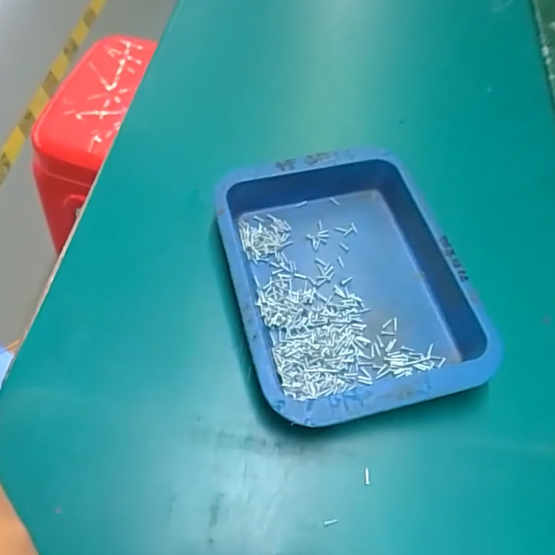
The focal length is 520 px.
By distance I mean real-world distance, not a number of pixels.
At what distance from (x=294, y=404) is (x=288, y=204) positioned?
134 millimetres

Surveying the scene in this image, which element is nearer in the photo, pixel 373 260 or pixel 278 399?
pixel 278 399

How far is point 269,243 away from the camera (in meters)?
0.301

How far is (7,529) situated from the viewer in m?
0.197

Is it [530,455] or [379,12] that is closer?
[530,455]

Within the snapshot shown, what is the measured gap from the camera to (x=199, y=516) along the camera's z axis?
22.8cm

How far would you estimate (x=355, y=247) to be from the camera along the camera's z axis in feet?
0.998

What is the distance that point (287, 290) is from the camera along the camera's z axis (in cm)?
28.4

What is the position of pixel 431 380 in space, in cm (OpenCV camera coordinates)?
(7.1, 4.8, 23.8)

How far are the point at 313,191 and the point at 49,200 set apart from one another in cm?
59.0

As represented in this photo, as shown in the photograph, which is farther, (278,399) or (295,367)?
(295,367)

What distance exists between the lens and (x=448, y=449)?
0.805 ft

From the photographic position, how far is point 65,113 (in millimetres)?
716

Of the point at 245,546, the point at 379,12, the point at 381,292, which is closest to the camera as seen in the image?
the point at 245,546

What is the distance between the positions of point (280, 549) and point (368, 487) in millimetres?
48

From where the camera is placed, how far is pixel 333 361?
0.262m

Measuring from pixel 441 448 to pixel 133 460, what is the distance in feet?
0.477

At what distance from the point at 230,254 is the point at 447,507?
0.160 metres

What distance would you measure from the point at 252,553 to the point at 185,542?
29 mm

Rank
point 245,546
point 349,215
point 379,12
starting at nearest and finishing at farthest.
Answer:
point 245,546 → point 349,215 → point 379,12

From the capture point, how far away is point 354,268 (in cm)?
29.4

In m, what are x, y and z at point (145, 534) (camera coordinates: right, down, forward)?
(-0.057, 0.111, 0.222)

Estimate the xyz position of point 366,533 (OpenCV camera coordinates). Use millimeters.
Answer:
(39, 113, 228)
